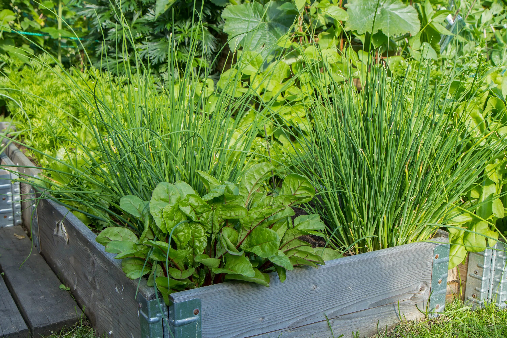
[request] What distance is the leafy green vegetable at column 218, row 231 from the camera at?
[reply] ~128.2 centimeters
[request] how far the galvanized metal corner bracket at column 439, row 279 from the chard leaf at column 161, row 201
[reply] ~78.0 centimeters
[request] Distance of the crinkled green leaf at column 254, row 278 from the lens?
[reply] ~120.8 centimeters
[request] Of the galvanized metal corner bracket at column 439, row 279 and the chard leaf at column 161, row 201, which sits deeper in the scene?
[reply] the galvanized metal corner bracket
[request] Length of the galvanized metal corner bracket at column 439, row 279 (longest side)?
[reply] ~19.5 centimeters
